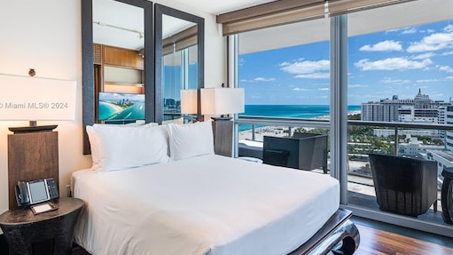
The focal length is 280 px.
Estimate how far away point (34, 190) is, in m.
2.162
